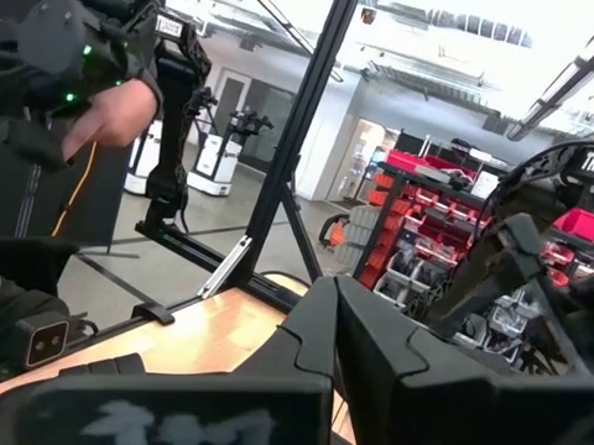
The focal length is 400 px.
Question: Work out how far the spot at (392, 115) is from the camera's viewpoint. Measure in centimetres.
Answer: 472.0 cm.

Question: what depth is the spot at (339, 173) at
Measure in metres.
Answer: 4.950 m.

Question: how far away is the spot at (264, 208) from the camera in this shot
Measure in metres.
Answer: 0.767 m.

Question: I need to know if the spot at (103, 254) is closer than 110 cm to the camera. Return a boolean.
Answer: False

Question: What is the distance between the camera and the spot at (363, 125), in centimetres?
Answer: 485.4 cm.

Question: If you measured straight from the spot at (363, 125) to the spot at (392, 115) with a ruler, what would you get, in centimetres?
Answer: 36.6 cm.

